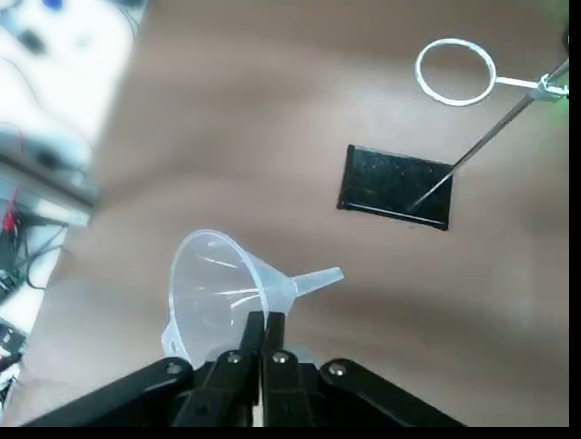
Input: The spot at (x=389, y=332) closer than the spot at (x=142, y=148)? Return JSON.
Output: {"result": true}
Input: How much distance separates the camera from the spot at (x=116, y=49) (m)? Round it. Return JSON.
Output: {"result_m": 0.75}
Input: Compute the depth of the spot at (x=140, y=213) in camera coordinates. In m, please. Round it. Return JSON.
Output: {"result_m": 0.66}
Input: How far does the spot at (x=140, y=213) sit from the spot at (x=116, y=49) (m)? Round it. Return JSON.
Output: {"result_m": 0.39}
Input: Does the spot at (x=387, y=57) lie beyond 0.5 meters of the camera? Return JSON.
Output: {"result": true}
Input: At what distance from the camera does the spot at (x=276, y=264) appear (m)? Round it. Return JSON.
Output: {"result_m": 0.63}
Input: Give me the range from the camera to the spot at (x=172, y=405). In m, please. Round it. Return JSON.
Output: {"result_m": 0.08}
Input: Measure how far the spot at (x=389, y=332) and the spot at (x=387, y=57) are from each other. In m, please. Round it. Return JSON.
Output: {"result_m": 0.56}
